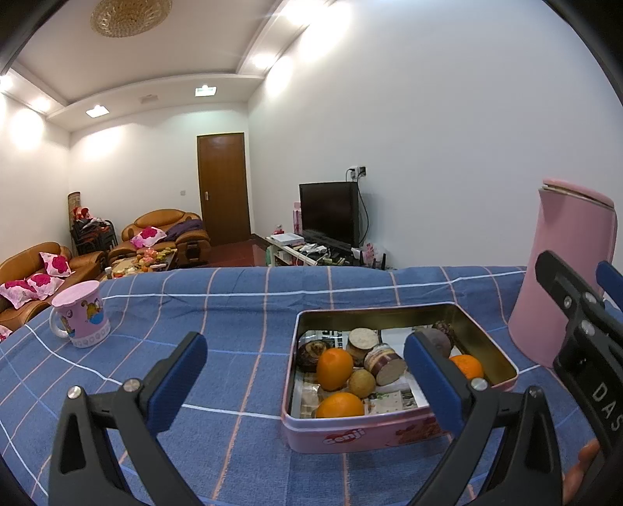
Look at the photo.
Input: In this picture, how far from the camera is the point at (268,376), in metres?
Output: 0.23
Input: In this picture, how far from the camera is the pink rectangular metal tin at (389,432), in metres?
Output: 0.13
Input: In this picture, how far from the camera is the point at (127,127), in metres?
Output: 2.83
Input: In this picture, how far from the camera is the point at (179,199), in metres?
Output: 3.67
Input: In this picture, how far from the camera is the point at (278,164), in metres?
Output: 2.91
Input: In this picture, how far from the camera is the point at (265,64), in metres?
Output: 2.45
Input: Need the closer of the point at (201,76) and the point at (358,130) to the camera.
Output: point at (358,130)
